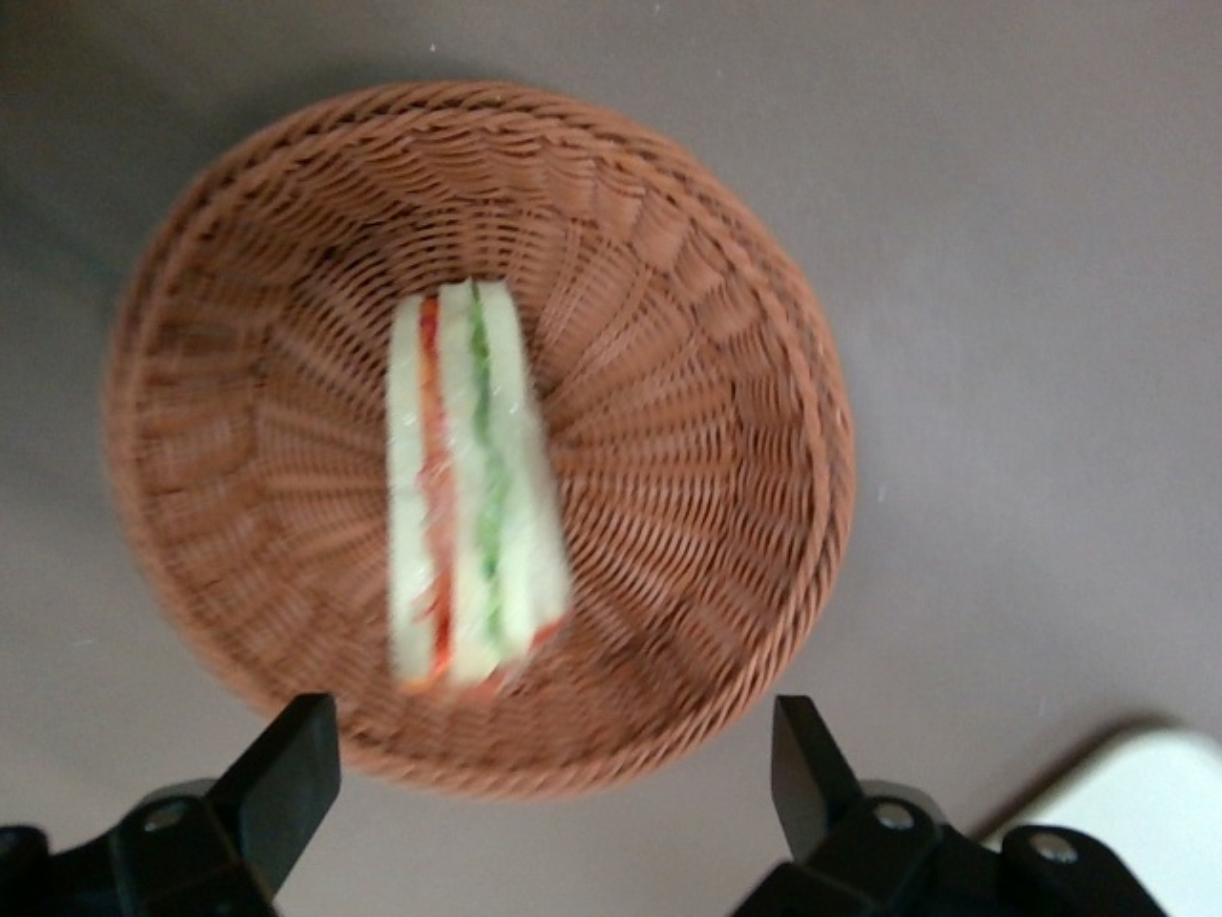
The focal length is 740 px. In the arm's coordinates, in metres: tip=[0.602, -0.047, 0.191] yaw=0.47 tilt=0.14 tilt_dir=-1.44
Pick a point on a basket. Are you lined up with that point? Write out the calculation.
Basket: pixel (684, 367)
Where the gripper would land: (603, 475)
Gap right in the picture ≈ 0.035 m
Gap up in the picture ≈ 0.046 m
Picture right, in the arm's axes = (cos(yaw), sin(yaw)) = (cos(0.47), sin(0.47)) = (0.892, 0.453)
Picture up, in the arm's axes = (-sin(yaw), cos(yaw)) = (-0.453, 0.892)
Move = gap right * picture right + gap up * picture up = 0.035 * (0.892, 0.453) + 0.046 * (-0.453, 0.892) = (0.010, 0.057) m
Goal = tip + move = (0.602, -0.047) + (0.010, 0.057) = (0.612, 0.010) m
Distance to move = sqrt(0.010^2 + 0.057^2) = 0.058 m
Lined up (within 0.02 m)? 0.058 >= 0.02, so no
